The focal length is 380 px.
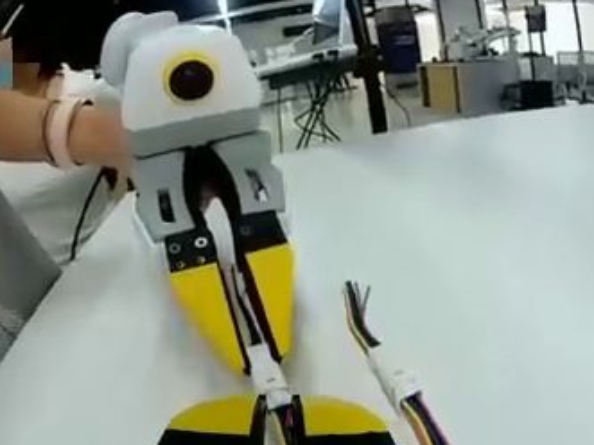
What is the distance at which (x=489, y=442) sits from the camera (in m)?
0.110

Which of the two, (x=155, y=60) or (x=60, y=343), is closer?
(x=155, y=60)

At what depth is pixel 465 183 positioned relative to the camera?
0.355m

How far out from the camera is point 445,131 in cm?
57.4

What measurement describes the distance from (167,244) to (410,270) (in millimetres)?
148

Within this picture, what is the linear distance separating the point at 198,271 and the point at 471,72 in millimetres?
4930

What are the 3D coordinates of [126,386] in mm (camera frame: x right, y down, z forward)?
(-87, 86, 169)

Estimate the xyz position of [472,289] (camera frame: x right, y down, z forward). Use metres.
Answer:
(0.102, 0.038, 0.200)

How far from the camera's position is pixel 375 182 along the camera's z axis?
1.330 feet

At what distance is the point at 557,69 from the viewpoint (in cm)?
390.6

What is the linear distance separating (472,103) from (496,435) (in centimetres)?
493.2

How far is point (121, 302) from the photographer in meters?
0.254

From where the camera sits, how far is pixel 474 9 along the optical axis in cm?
514.7

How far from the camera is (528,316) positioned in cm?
16.7

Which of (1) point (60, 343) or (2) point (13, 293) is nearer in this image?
(1) point (60, 343)

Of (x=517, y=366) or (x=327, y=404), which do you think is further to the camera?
(x=517, y=366)

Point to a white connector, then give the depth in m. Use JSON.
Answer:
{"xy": [266, 377], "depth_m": 0.133}

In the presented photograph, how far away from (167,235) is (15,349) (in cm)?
16.9
